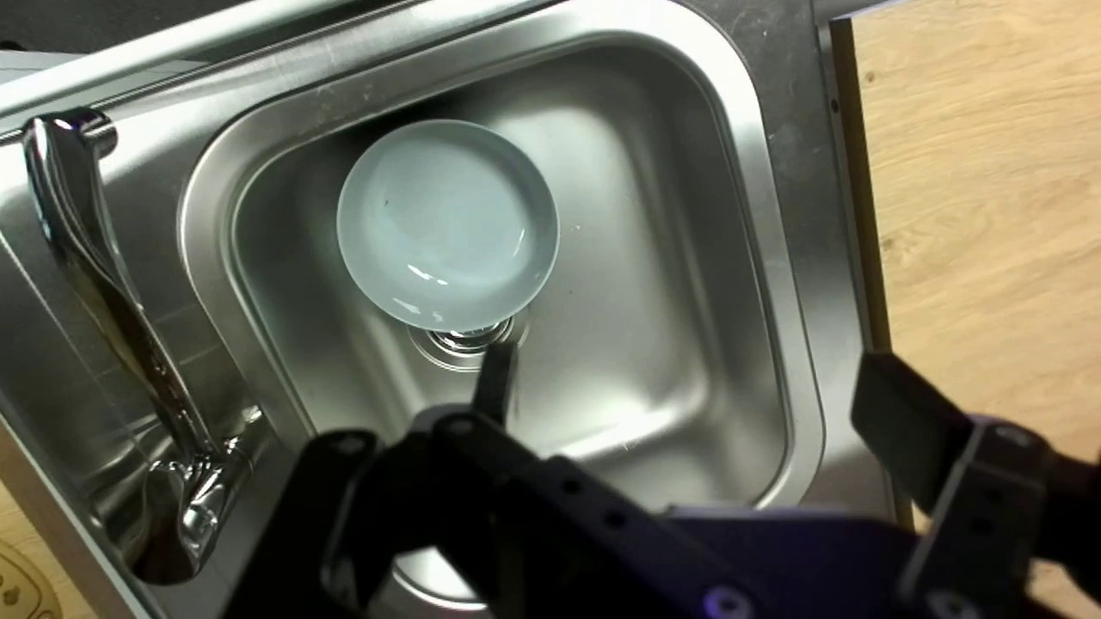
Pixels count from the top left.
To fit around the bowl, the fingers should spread 18.4 cm.
